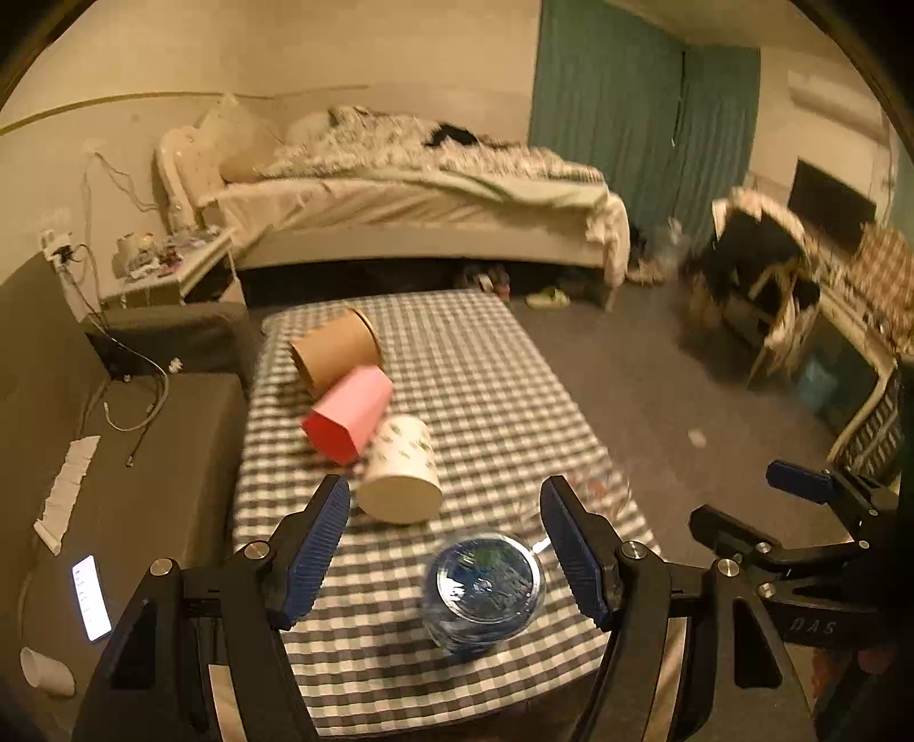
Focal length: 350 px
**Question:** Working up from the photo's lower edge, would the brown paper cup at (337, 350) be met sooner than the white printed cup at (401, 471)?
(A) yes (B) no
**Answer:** B

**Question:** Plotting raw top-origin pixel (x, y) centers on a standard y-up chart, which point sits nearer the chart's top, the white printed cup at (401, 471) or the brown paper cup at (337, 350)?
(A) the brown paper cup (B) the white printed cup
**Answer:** B

